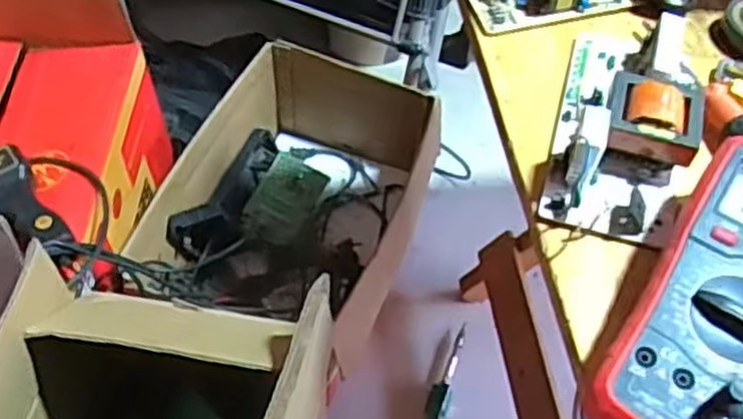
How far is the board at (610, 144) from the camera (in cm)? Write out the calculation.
Opposite edges: (664, 11), (613, 237)
Real size ≈ 14.2 cm
Apparent size = √((664 - 613)² + (237 - 11)²) = 232 px
Focal length ≈ 780 px
Distance from the camera = focal length · real size / apparent size = 780 · 14.2 / 232 = 47.7 cm
